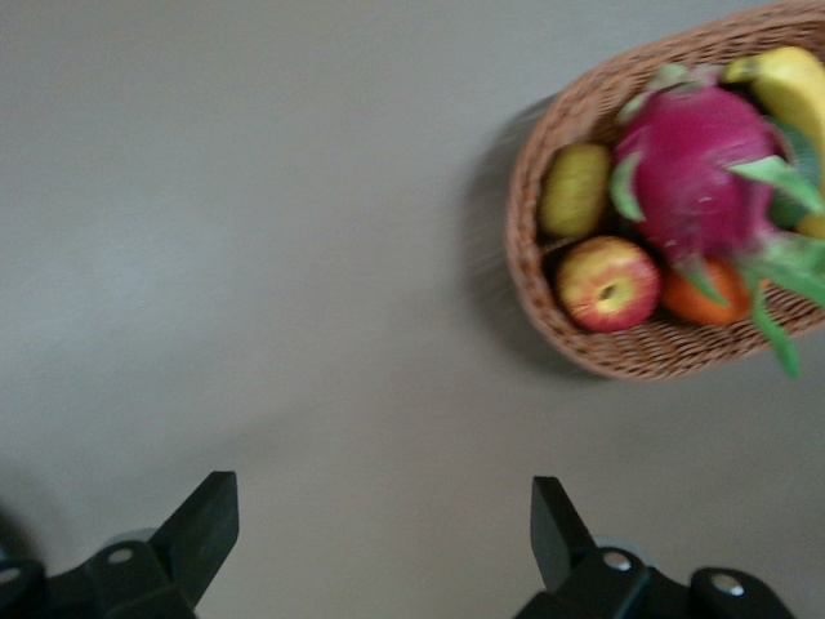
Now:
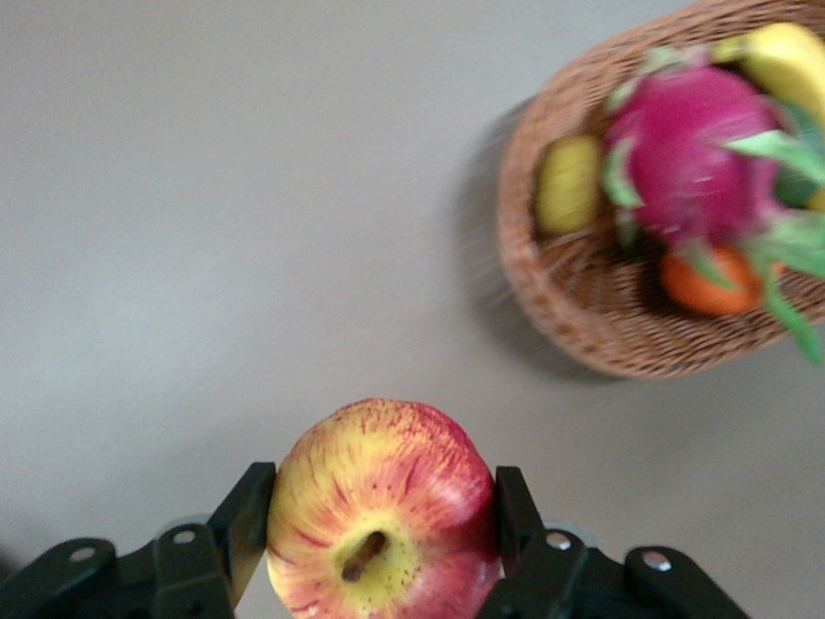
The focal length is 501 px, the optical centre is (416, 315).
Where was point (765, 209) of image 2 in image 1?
[759, 230]
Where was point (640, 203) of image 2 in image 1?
[642, 216]
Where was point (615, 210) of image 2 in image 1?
[617, 219]
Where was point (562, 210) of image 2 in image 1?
[564, 215]
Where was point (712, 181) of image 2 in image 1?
[713, 201]
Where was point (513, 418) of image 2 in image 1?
[503, 410]
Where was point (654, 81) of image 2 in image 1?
[665, 99]
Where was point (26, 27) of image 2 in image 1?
out of view
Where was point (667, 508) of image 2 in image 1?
[639, 502]
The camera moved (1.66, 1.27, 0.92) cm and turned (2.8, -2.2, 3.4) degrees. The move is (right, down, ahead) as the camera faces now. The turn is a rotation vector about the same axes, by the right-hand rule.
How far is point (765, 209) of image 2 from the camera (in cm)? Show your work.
In image 1: (759, 230)
Lens distortion: small
Without the rotation = (759, 230) rotated by (-2.8, 2.2, -3.4) degrees = (780, 232)
Parallax in y = 232 − 209 = 23 px
Pixels from centre = 232 − 315 = -83 px
Depth = (focal length × move down − pixels from centre × move ahead) / parallax = (501 × 1.27 − (-83) × 0.92) / 23 = (636.27 − (-76.36)) / 23 = 712.63 / 23 = 31.0 cm
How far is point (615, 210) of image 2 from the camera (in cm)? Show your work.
In image 1: (617, 219)
Lens distortion: small
Without the rotation = (617, 219) rotated by (-2.8, 2.2, -3.4) degrees = (632, 230)
Parallax in y = 230 − 210 = 20 px
Pixels from centre = 230 − 315 = -85 px
Depth = (focal length × move down − pixels from centre × move ahead) / parallax = (501 × 1.27 − (-85) × 0.92) / 20 = (636.27 − (-78.2)) / 20 = 714.47 / 20 = 35.7 cm
